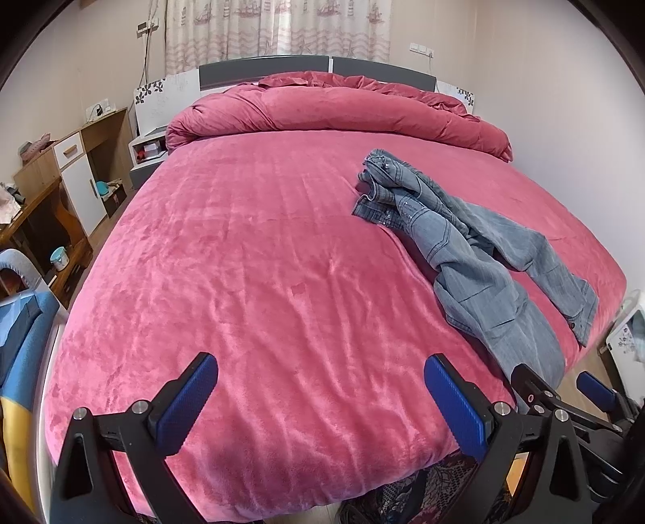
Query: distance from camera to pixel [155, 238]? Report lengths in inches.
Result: Approximately 14.5 inches.
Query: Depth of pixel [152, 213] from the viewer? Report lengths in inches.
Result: 16.9 inches from the camera.
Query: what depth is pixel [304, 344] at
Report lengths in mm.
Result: The camera is 265 millimeters from pixel [304, 344].
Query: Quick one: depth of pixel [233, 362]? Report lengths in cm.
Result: 24.1 centimeters, roughly.
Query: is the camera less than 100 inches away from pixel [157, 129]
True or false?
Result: true
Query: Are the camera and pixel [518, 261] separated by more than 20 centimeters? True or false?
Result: true
